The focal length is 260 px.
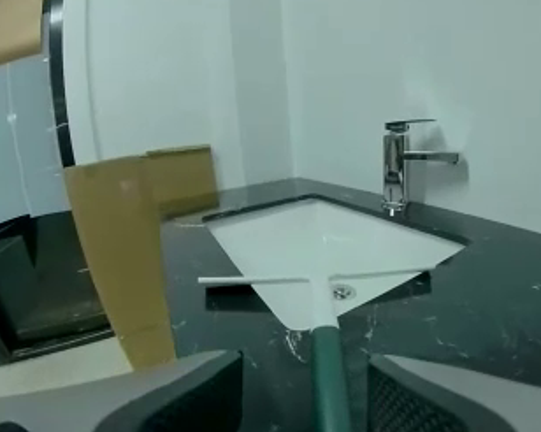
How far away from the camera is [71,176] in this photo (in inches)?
36.24

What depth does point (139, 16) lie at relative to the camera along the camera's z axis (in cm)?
91.1

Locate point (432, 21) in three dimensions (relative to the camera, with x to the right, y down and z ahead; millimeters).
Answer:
(286, -367, 375)

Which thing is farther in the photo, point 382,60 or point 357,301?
point 382,60

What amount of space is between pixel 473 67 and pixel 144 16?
117.7 cm

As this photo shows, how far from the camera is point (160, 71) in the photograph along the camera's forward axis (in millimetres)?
1009

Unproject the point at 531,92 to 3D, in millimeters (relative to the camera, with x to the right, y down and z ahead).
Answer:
(373, -191, 261)

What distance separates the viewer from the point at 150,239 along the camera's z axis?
1099 millimetres

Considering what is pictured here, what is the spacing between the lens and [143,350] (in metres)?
1.159

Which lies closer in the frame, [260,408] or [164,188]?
[260,408]

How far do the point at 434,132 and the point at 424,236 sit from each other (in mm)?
216

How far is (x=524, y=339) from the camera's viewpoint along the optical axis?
13.0 cm

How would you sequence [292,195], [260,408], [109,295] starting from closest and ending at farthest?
[260,408] < [292,195] < [109,295]

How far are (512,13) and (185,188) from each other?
1.148 m

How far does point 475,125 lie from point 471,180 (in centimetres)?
9.7

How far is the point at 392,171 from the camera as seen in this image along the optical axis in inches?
18.84

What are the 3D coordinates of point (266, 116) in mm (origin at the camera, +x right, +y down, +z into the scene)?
(-20, -338, 886)

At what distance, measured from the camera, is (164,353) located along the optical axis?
3.954ft

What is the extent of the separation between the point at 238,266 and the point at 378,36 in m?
0.563

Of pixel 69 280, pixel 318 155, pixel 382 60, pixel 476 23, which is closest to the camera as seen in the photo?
pixel 476 23

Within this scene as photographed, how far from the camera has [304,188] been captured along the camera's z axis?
754mm

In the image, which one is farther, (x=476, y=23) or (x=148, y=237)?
(x=148, y=237)

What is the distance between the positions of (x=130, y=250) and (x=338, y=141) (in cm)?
92.0
